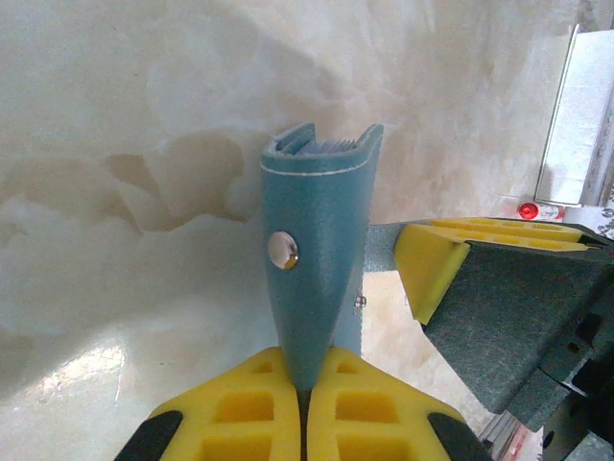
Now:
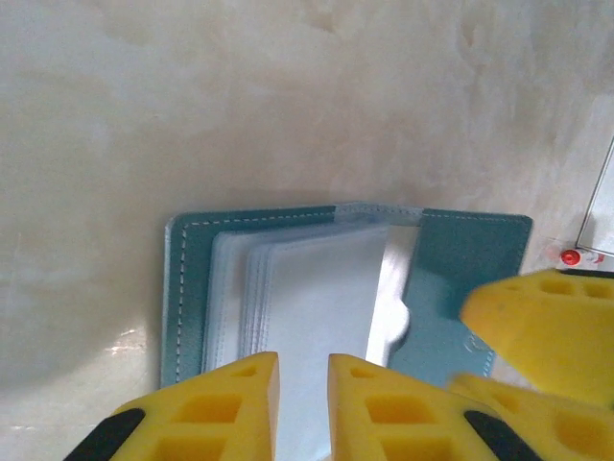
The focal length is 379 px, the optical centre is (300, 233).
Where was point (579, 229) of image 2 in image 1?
[536, 181]
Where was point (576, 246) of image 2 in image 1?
[534, 199]
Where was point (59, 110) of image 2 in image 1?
out of view
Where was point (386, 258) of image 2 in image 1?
hidden
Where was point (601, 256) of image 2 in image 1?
[561, 210]
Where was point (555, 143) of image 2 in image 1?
[494, 76]
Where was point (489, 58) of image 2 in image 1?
out of view
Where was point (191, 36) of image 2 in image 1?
out of view
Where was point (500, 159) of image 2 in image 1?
[424, 84]
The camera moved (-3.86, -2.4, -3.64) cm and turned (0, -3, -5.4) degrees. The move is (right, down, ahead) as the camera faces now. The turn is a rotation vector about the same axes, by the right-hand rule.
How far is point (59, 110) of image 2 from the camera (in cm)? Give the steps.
In image 1: out of view, so can't triangulate
Depth by eye ≈ 7.4 cm
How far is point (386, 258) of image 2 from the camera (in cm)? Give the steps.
In image 1: hidden, so can't triangulate
Depth by eye ≈ 16.2 cm
